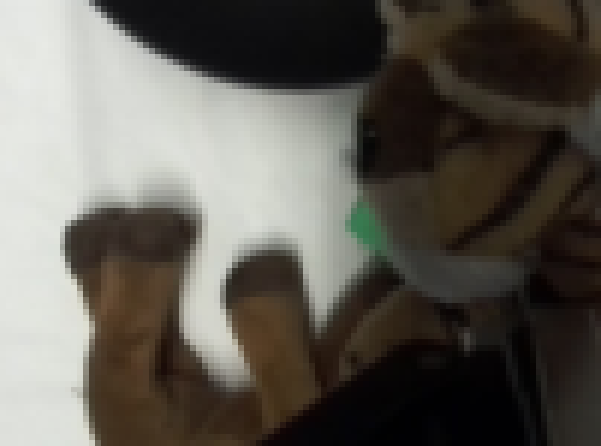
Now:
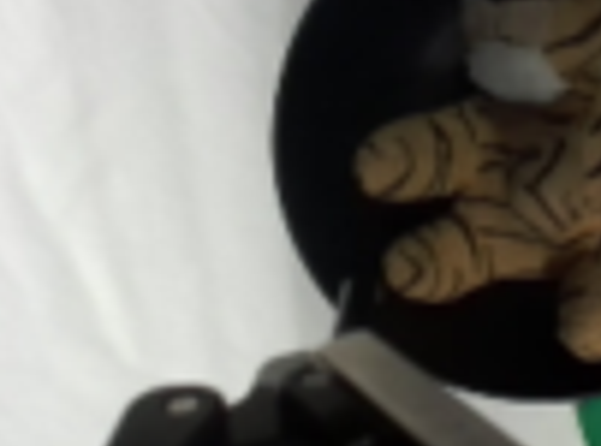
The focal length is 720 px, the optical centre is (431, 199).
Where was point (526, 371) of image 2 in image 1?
[267, 67]
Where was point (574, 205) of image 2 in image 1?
moved
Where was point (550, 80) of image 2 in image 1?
moved
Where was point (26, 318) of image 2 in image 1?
out of view
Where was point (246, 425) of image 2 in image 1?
on the gripper
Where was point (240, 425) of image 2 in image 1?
on the gripper
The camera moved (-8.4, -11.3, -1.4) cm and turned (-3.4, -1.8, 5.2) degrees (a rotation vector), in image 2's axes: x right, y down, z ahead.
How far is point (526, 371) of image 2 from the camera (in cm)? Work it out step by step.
In image 1: (267, 67)
Lens distortion: small
Without the rotation = (267, 67) rotated by (3.4, 1.8, -5.2) degrees = (276, 38)
Disparity in y = 38 − 371 = -333 px
Pixels from centre = 38 − 199 = -161 px
Depth = (focal length × move down − pixels from centre × move ahead) ÷ disparity = (720 × (-11.3) − (-161) × (-1.4)) ÷ (-333) = (-8136 − 225.4) ÷ (-333) = -8361.4 ÷ (-333) = 25.1 cm
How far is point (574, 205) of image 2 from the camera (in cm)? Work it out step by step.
In image 1: it moved, so can't triangulate
Depth ≈ 22.6 cm
